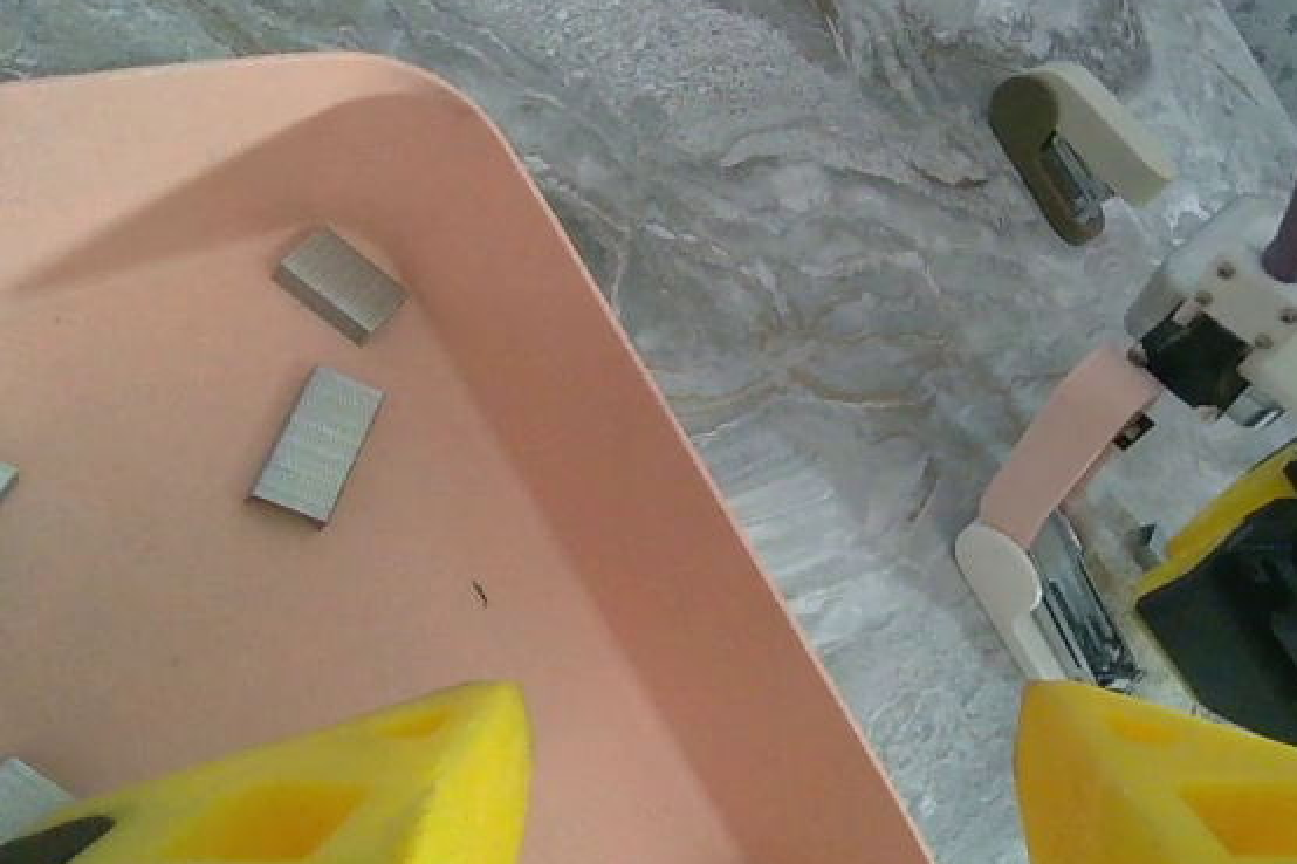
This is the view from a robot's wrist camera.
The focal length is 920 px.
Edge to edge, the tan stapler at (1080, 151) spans 0.04 metres.
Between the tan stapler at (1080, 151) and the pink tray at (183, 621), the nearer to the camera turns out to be the pink tray.
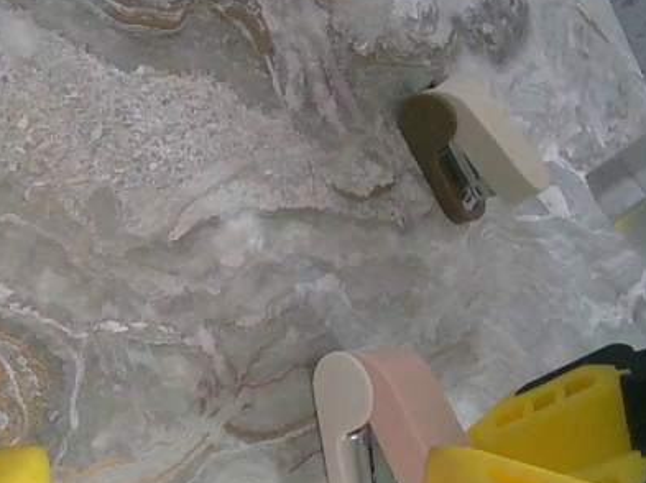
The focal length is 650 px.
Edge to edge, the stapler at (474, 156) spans 0.04 metres.
